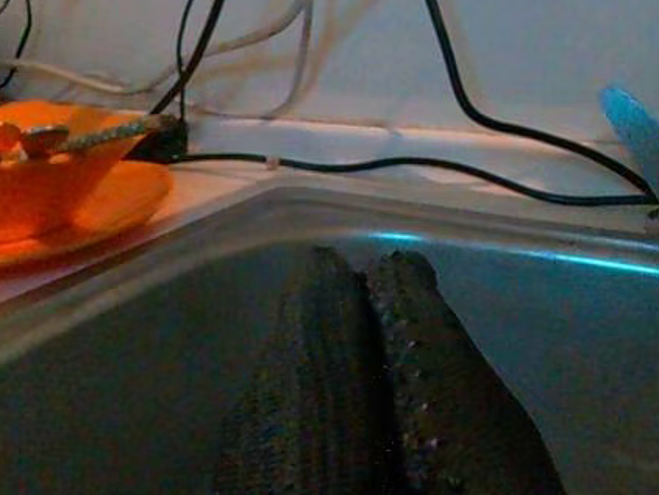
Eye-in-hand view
The point at [178, 156] is how far from the point at [389, 431]? Report lengths in m.
About 0.491 m.
Measure how far the point at [69, 36] and the point at [3, 423] are from each other. Report lengths in m.
About 0.454 m.
Which one is more distant from the lens: the point at [572, 113] or the point at [3, 423]?
The point at [572, 113].
